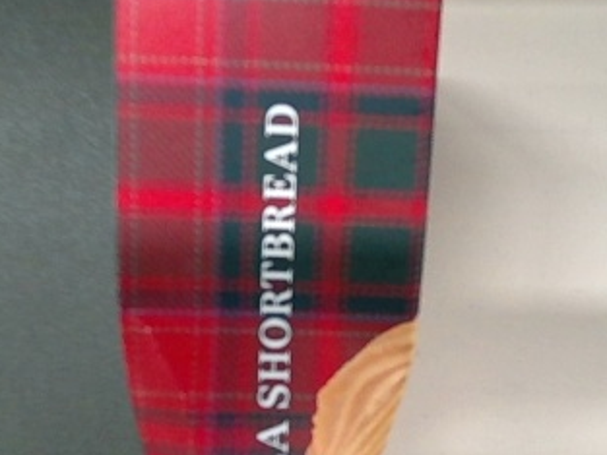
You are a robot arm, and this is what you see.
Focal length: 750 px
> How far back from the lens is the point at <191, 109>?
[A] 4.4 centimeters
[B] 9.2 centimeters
B
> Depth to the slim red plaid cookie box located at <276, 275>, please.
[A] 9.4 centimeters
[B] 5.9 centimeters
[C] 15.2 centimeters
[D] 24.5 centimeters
A
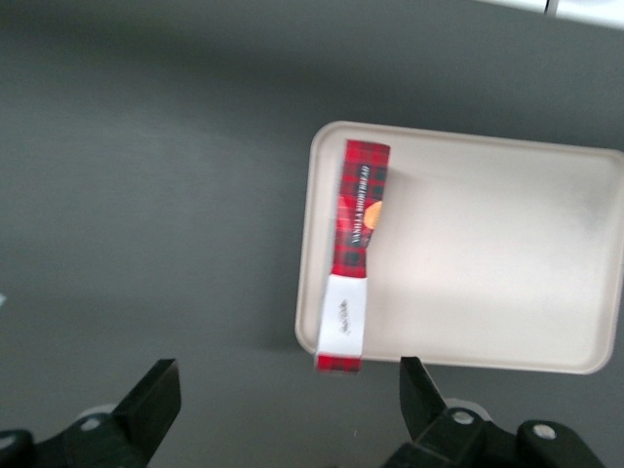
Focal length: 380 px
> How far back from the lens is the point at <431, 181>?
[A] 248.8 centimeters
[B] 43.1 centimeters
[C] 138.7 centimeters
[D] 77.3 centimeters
B
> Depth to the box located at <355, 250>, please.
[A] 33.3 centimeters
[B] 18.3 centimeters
A
